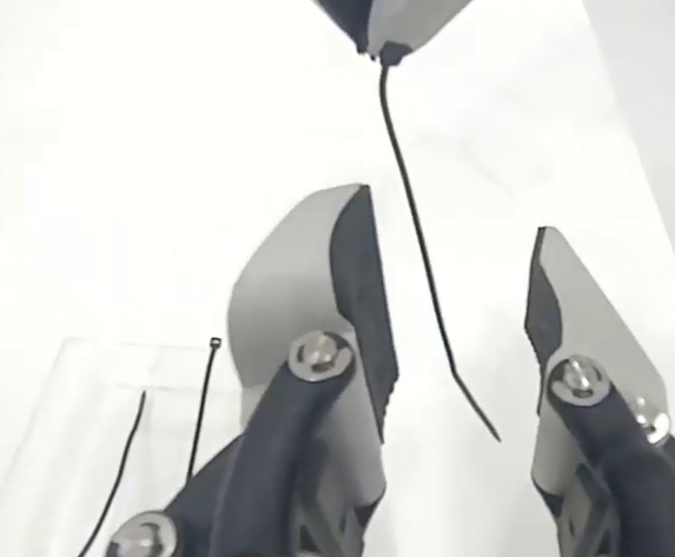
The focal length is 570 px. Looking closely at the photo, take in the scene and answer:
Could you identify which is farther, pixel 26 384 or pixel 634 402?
pixel 26 384

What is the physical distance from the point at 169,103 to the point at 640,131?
130.5 cm

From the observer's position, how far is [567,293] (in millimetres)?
102

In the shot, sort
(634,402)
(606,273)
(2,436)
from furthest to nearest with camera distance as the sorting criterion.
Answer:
(606,273)
(2,436)
(634,402)

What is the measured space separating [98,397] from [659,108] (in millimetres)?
1540

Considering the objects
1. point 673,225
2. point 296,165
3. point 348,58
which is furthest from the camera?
point 673,225

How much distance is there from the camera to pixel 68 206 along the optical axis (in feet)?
1.200

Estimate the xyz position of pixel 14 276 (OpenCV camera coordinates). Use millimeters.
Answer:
(-173, -2, 338)

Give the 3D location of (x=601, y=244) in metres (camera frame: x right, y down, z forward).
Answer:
(0.171, -0.021, 0.344)

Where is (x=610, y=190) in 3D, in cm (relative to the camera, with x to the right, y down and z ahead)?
(19.1, -6.2, 36.8)

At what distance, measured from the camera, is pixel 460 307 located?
322mm

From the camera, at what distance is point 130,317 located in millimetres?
324

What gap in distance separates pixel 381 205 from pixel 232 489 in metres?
0.300

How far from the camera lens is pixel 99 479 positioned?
277 mm

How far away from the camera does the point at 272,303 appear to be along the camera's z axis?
0.091 meters

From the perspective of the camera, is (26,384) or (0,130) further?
(0,130)

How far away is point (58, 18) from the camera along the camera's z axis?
0.472 metres

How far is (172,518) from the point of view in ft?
0.262

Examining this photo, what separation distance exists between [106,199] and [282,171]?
0.106 metres

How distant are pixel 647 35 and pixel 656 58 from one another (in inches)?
4.61

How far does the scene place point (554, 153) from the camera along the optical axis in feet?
1.278

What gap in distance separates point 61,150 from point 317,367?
0.363 meters

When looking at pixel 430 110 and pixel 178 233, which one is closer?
pixel 178 233
